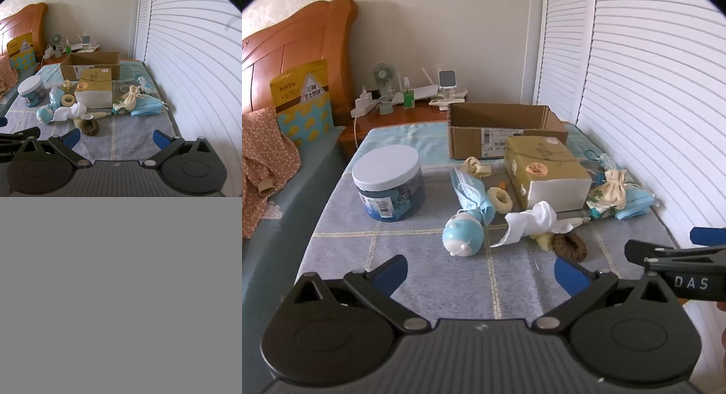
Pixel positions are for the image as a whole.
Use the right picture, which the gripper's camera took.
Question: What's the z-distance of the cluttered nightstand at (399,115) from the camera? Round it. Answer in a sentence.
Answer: Seen from the camera, the cluttered nightstand at (399,115) lies at a depth of 30 inches.

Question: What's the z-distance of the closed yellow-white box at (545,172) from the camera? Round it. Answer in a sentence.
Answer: Seen from the camera, the closed yellow-white box at (545,172) lies at a depth of 11 inches.

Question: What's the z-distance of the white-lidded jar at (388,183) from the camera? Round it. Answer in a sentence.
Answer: Seen from the camera, the white-lidded jar at (388,183) lies at a depth of 10 inches.

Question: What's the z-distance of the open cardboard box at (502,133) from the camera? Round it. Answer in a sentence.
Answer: Seen from the camera, the open cardboard box at (502,133) lies at a depth of 15 inches.

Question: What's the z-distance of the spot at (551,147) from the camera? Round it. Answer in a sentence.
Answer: Seen from the camera, the spot at (551,147) lies at a depth of 13 inches.

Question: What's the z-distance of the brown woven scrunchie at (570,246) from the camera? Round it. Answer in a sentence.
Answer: Seen from the camera, the brown woven scrunchie at (570,246) lies at a depth of 10 inches.

